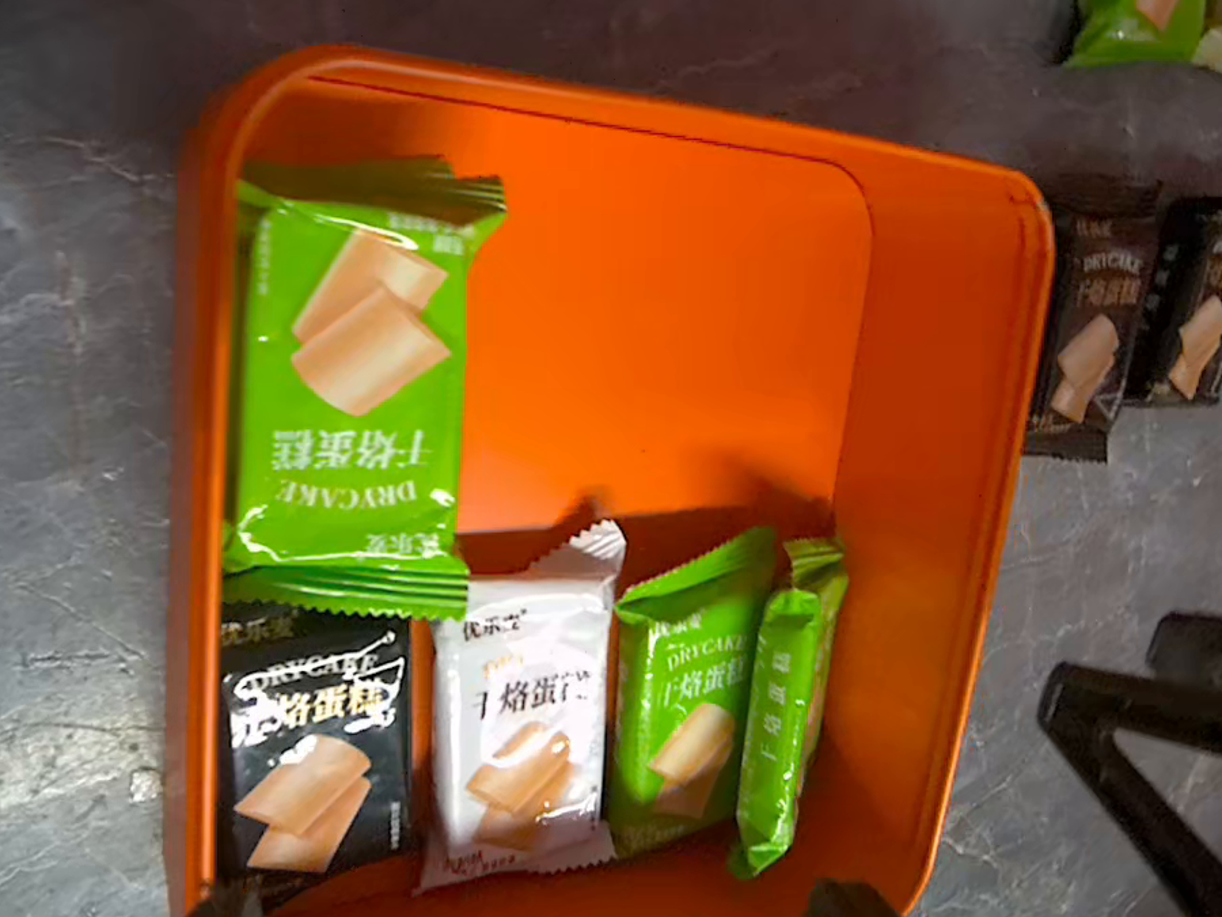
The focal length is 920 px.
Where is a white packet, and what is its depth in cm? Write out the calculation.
Position in the image: (524, 655)
Opposite edges: (515, 868), (528, 568)
Apparent size = sqrt((528 - 515)**2 + (868 - 568)**2) = 300 px
True size ~ 7.4 cm
Depth = focal length * true size / apparent size = 920 * 7.4 / 300 = 22.7 cm
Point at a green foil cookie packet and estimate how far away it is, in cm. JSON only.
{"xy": [361, 242], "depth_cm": 16.8}
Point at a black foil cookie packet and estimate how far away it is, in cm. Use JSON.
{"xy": [317, 673], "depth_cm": 19.8}
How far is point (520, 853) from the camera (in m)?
0.233
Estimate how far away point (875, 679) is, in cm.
25.3
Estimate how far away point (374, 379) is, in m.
0.174
